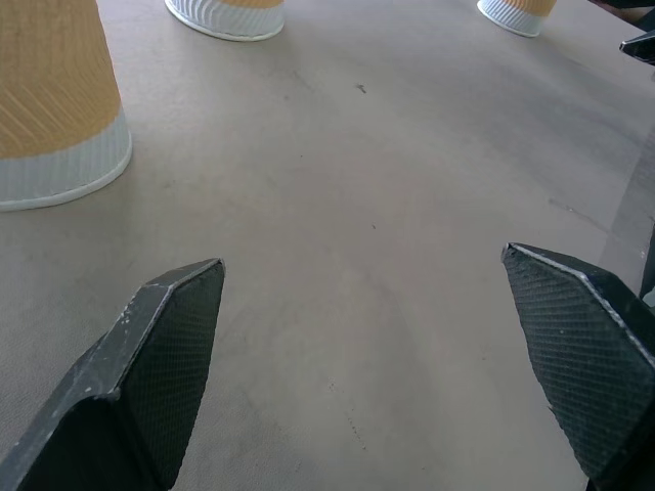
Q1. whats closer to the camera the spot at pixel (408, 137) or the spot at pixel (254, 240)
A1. the spot at pixel (254, 240)

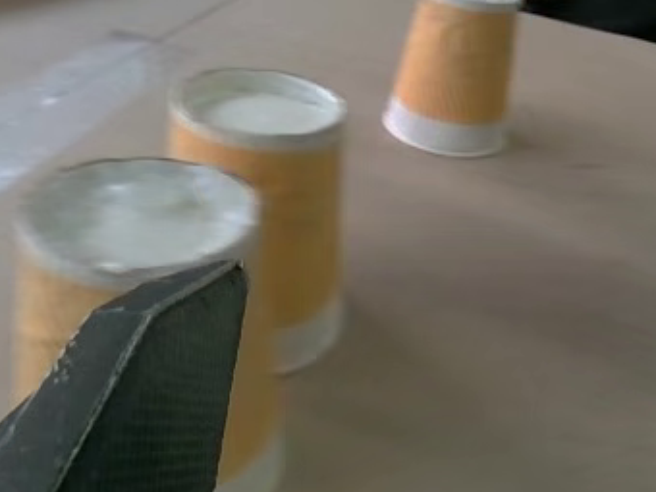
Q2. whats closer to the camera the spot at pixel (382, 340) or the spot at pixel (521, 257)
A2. the spot at pixel (382, 340)

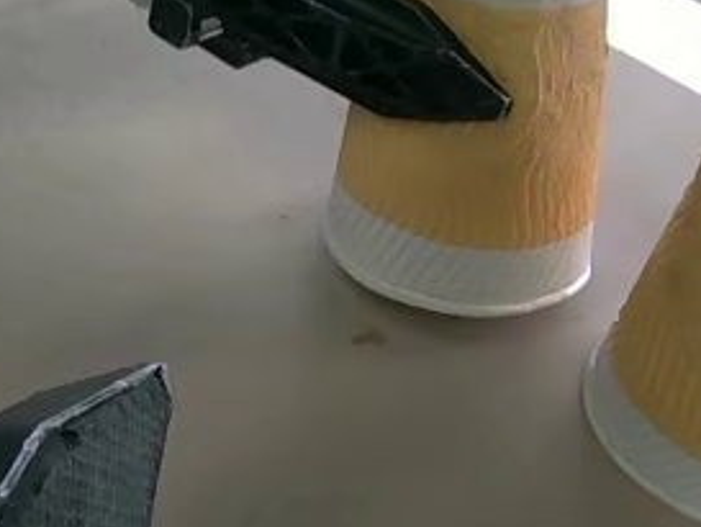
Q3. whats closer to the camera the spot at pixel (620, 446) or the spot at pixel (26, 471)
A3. the spot at pixel (26, 471)

